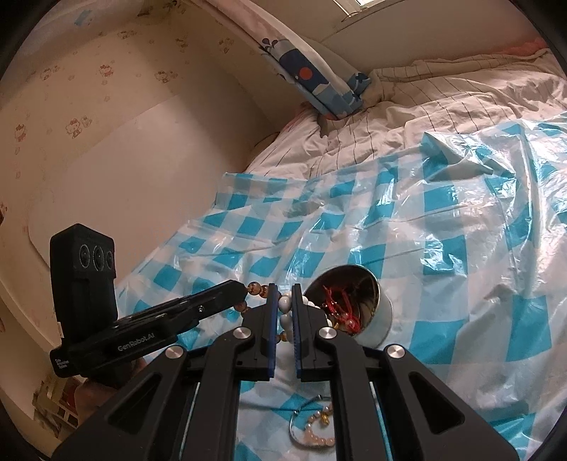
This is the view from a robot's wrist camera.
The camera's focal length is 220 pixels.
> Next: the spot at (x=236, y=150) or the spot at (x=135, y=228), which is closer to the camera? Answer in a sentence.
For the spot at (x=236, y=150) versus the spot at (x=135, y=228), closer to the camera is the spot at (x=135, y=228).
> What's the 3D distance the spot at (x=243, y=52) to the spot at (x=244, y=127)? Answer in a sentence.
As the crow flies, the spot at (x=243, y=52) to the spot at (x=244, y=127) is 49 cm.
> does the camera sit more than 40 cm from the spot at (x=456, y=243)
No
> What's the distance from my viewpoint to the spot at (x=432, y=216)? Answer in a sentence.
The spot at (x=432, y=216) lies at roughly 25 cm from the camera.
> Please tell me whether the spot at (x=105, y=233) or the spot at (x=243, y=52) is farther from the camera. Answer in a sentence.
Comparing how far the spot at (x=105, y=233) and the spot at (x=243, y=52) are from the camera, the farther is the spot at (x=243, y=52).
